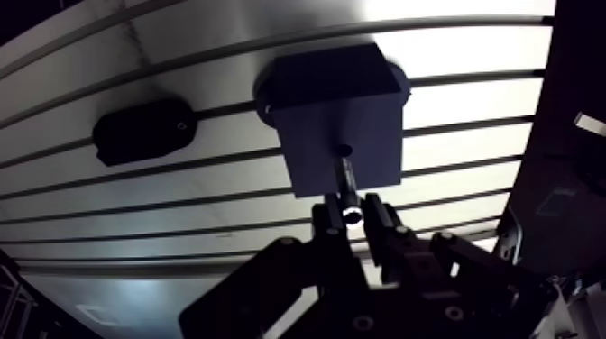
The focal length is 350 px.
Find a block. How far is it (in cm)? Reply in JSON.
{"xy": [338, 108], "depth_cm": 19.0}
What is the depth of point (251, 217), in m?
0.366
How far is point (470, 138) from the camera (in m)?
0.288
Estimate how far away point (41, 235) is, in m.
0.413
